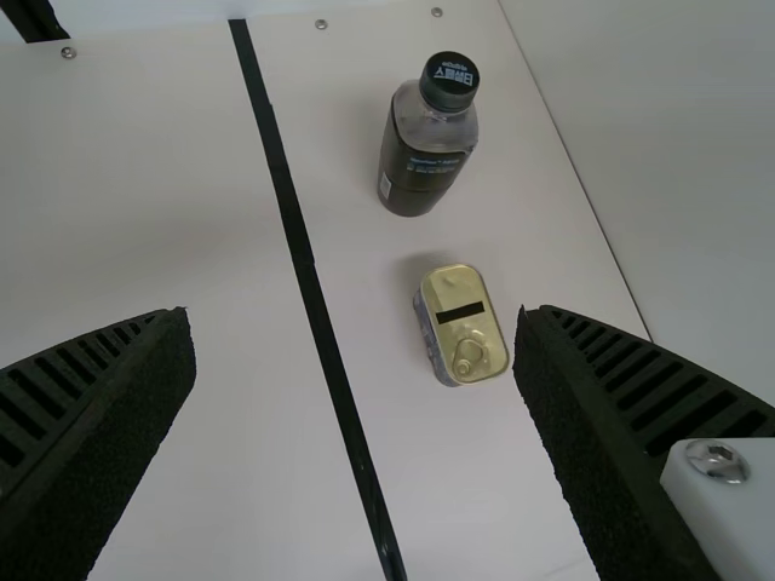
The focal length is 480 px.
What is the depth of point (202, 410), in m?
0.388
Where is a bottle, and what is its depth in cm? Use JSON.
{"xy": [423, 151], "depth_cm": 36.0}
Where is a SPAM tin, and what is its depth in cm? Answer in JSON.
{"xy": [458, 327], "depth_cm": 39.7}
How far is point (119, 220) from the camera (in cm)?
42.4
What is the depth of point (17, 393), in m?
0.077
